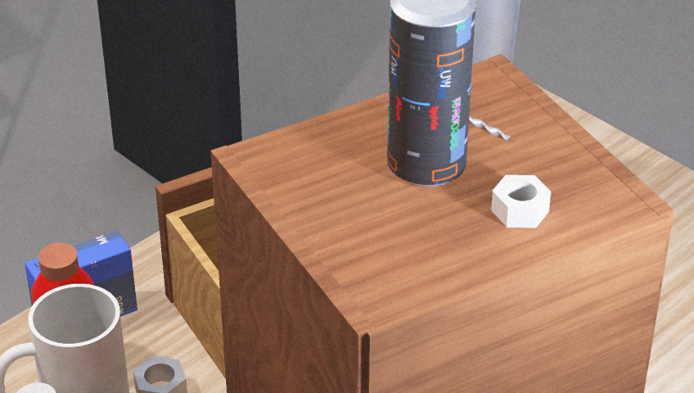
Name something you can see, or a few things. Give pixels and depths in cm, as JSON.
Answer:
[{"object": "can", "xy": [430, 89], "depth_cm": 103.8}]

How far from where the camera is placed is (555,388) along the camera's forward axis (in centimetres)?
111.7

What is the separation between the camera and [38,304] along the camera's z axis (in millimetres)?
1254

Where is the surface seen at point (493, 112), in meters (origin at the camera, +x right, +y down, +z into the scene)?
(0.102, -0.058, 1.157)

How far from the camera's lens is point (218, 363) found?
1339 millimetres

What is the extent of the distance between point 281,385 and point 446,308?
18.5cm

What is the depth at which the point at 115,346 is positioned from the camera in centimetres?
124.6

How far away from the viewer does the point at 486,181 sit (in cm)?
109.8

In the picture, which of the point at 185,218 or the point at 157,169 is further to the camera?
the point at 157,169

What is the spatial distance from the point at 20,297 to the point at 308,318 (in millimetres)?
1824

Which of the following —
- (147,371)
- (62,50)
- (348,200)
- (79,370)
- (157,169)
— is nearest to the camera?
(348,200)

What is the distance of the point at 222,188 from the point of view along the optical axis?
112.6 centimetres

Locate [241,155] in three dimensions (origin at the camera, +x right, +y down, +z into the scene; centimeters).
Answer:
(-7.2, -2.7, 111.9)

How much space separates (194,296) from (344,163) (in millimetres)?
277

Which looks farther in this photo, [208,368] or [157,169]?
[157,169]

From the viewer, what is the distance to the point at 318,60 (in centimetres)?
333.1

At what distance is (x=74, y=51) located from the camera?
11.014ft

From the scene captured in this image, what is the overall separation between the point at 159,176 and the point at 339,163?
193.9 centimetres
